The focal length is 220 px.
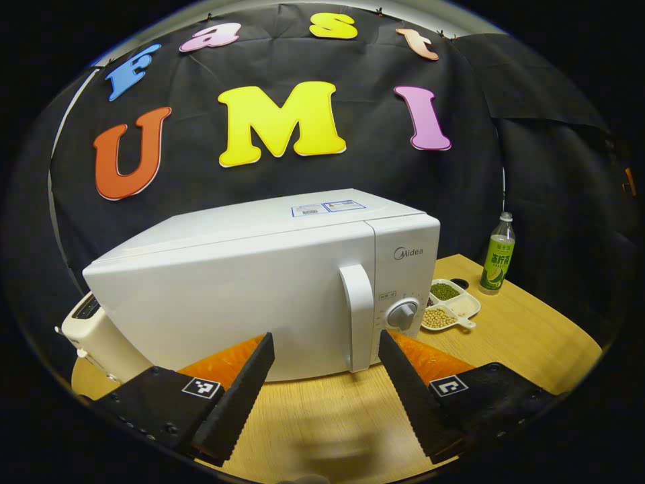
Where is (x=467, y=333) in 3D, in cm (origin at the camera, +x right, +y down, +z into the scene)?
(25.3, 18.1, 28.2)

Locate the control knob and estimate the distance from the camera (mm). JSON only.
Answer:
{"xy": [403, 314], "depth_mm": 202}

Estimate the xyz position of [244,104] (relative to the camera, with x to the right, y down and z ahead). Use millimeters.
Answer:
(-215, -425, 444)

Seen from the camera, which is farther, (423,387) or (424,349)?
(424,349)

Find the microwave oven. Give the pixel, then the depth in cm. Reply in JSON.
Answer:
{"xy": [265, 282], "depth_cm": 16.7}

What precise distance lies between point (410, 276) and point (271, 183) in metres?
0.45

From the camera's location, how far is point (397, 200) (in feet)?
2.02

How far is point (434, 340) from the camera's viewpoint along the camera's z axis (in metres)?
0.29

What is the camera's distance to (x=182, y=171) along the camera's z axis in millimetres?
447

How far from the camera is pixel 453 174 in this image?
602mm

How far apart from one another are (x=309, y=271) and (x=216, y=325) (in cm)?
11.2

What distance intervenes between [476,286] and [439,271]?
116 millimetres

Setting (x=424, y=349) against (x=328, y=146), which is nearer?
(x=424, y=349)

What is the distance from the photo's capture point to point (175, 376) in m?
0.06

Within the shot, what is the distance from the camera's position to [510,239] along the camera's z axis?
0.31 meters

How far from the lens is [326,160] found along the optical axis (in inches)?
21.45

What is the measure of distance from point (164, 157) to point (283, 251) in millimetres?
539

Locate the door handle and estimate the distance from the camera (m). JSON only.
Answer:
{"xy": [358, 316], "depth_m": 0.165}

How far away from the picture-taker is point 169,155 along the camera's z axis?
421 mm
